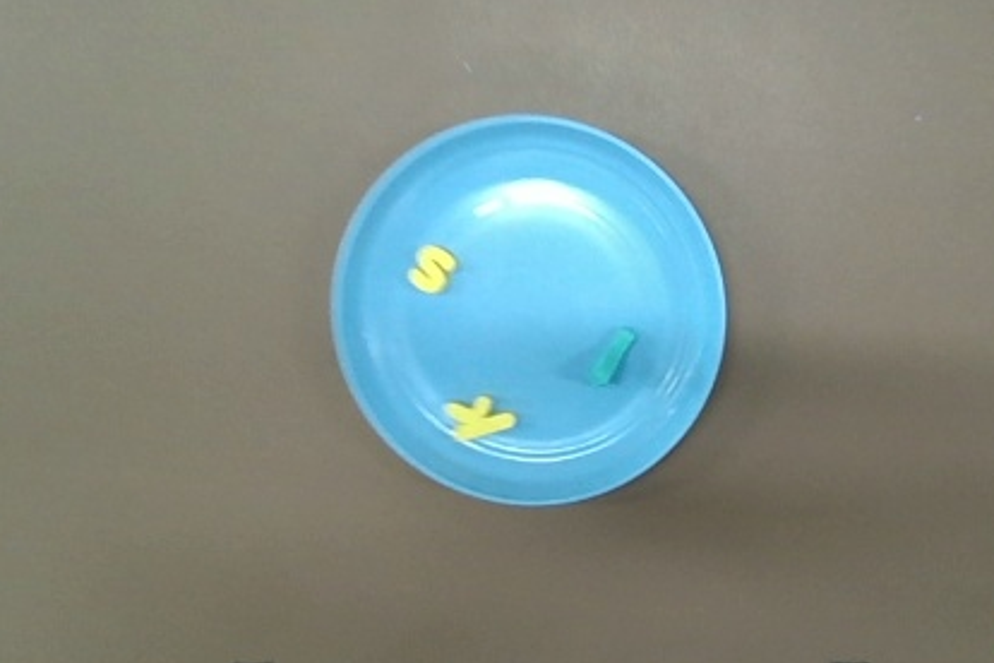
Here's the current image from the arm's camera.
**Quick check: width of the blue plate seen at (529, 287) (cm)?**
19.6 cm.

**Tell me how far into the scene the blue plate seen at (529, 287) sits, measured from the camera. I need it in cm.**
48.2 cm.

